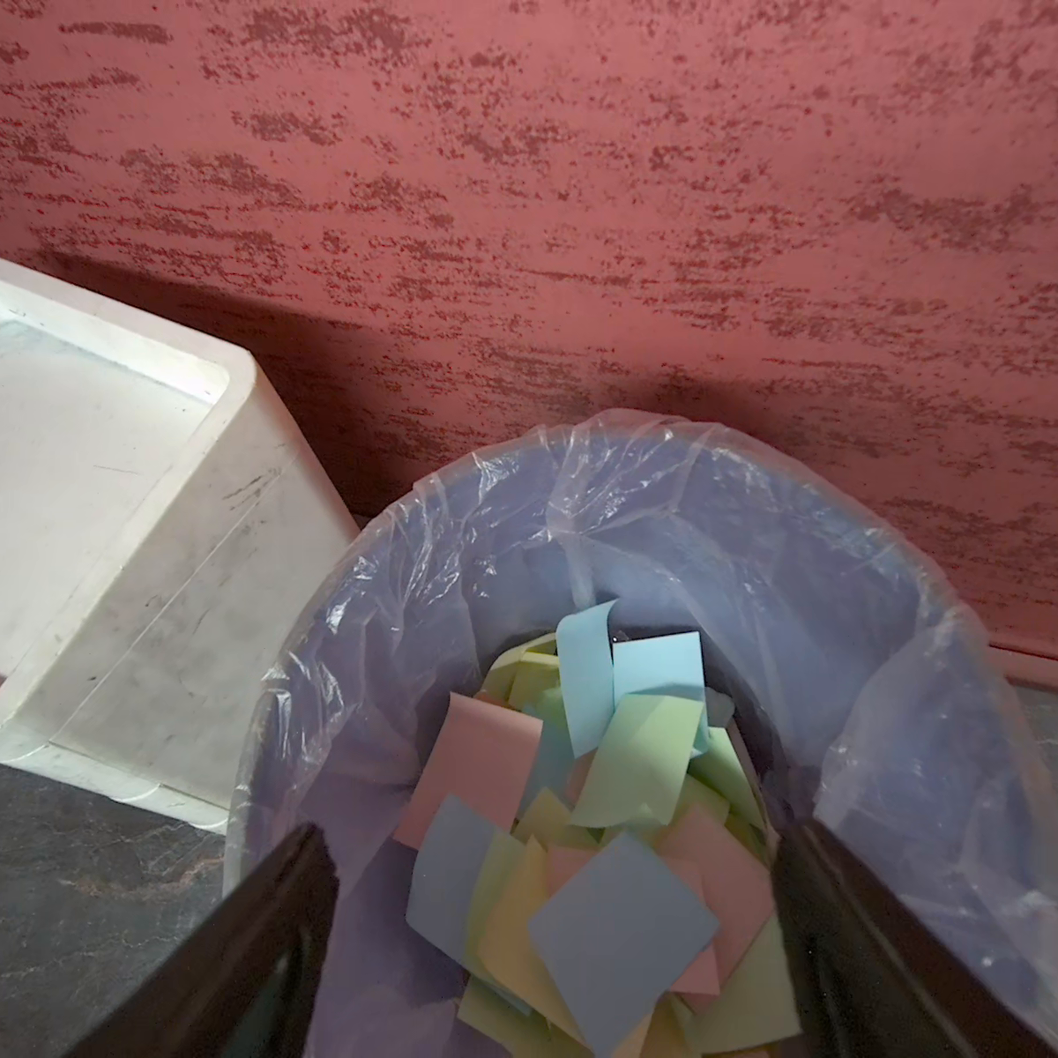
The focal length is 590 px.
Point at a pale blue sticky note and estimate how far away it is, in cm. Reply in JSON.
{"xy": [584, 641], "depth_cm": 32.2}
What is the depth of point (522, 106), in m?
0.256
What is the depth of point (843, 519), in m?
0.217
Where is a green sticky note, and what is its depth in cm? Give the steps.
Location: (637, 773)
Edge pixels: (597, 751), (684, 777)
Span in the image = √((684 - 597)² + (777 - 751)²) = 91 px
Actual span ≈ 4.5 cm
Distance from the camera = focal length · actual span / span in the image = 590 · 4.5 / 91 = 29.2 cm
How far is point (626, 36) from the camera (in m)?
0.226
